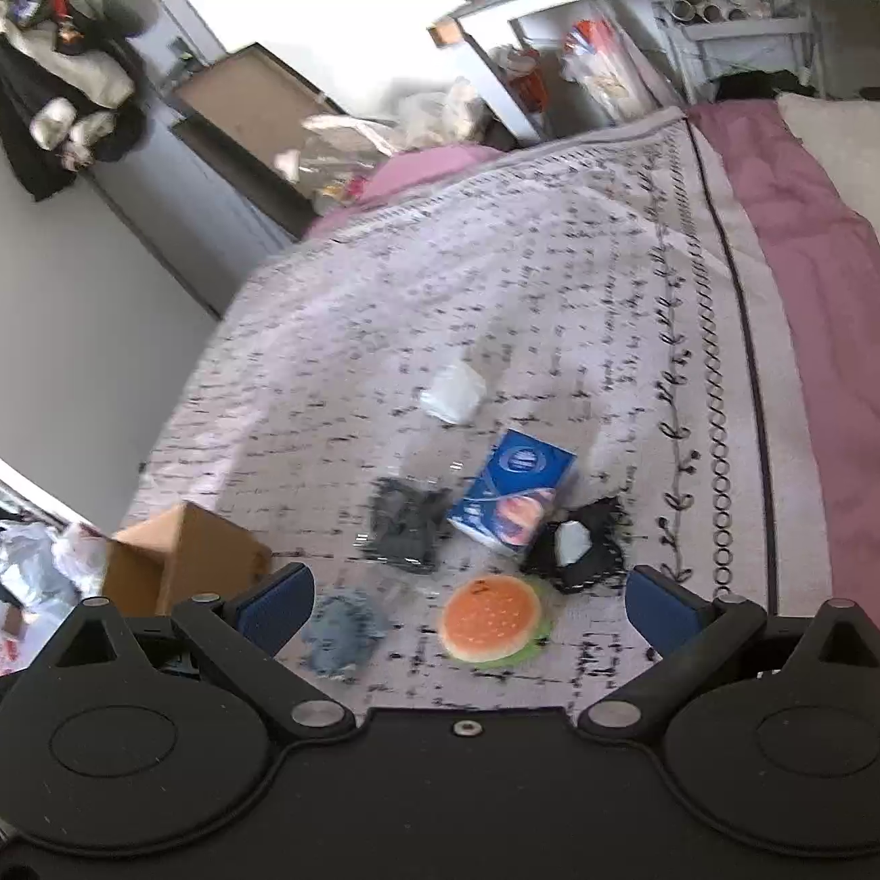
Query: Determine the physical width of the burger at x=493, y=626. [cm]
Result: 6.1 cm
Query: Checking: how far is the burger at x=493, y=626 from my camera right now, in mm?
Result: 251 mm
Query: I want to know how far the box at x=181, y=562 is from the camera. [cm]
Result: 31.7 cm
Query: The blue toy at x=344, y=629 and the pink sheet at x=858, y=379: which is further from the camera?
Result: the blue toy
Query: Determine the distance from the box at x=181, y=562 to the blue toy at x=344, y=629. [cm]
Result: 13.3 cm
